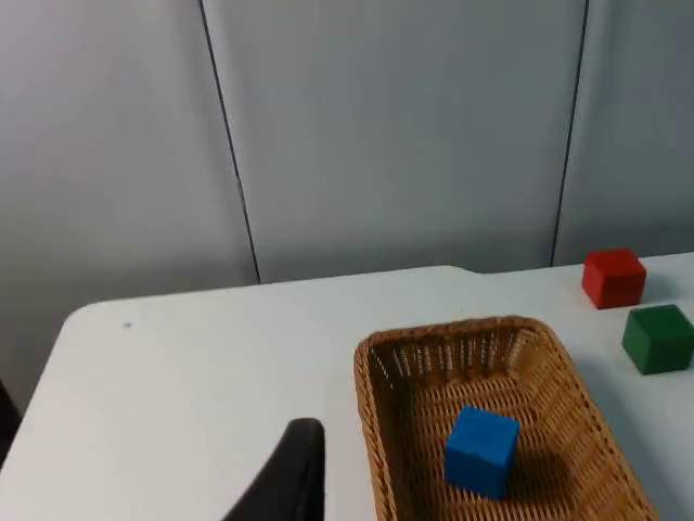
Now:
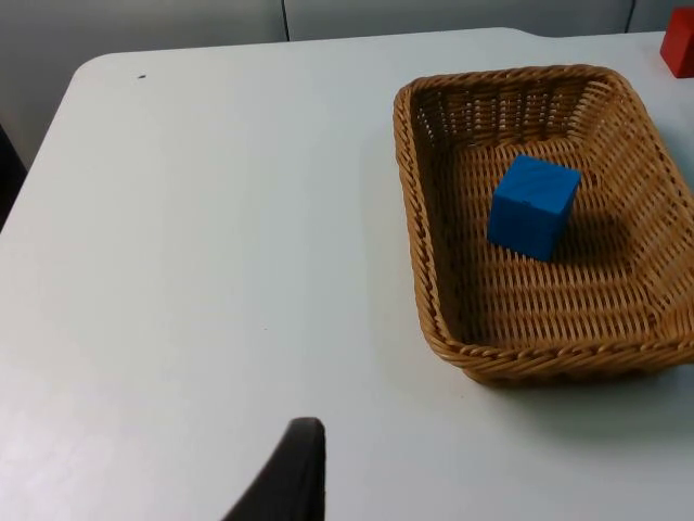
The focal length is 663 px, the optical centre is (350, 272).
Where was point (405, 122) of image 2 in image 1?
[364, 376]
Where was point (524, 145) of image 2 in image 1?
[470, 383]
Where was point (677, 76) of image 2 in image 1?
[598, 307]
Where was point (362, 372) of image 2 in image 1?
out of view
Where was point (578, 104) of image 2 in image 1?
[513, 347]
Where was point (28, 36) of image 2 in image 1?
[22, 286]
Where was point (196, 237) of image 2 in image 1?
[179, 490]
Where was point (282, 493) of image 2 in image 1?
on the gripper
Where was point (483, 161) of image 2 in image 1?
[435, 399]
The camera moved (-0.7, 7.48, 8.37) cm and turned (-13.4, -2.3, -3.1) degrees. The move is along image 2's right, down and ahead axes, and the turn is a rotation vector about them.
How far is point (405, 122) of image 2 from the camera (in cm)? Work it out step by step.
In image 1: (364, 376)
Lens distortion: small
Without the rotation = (364, 376) rotated by (13.4, 2.3, 3.1) degrees = (389, 221)
Shift in y = 221 - 122 = 99 px
Pixels from centre = 221 - 272 = -51 px
Depth = (focal length * move down - pixels from centre * move ahead) / shift = (663 * 7.48 - (-51) * 8.37) / 99 = (4959.24 - (-426.87)) / 99 = 5386.11 / 99 = 54.4 cm
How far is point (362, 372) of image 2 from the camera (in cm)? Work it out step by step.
In image 1: out of view, so can't triangulate
Estimated depth ~ 47.3 cm
